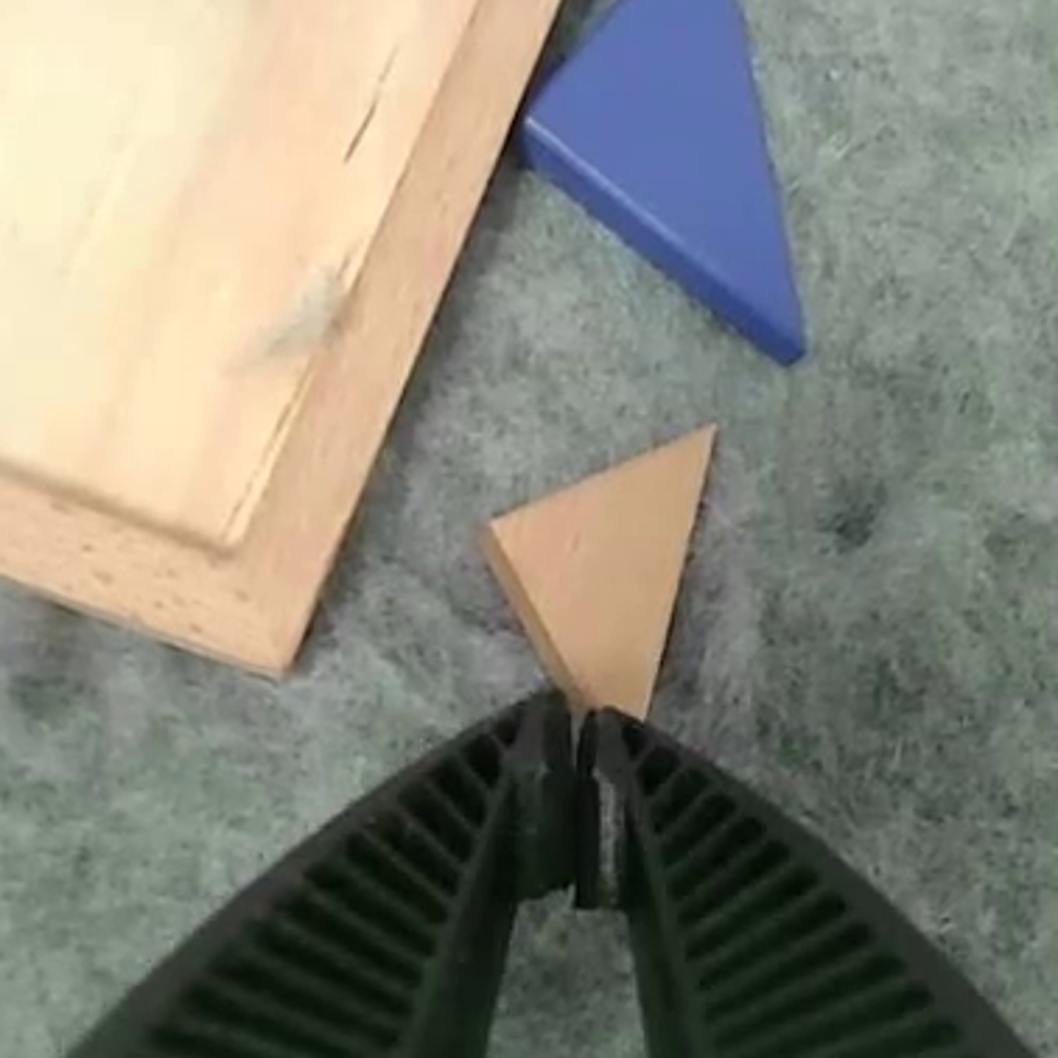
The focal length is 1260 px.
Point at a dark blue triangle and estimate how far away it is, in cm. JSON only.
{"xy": [673, 132], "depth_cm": 17.0}
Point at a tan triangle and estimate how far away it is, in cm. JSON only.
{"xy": [603, 569], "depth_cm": 15.5}
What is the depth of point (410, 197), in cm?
15.5
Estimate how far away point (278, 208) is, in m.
0.154
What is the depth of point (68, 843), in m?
0.135
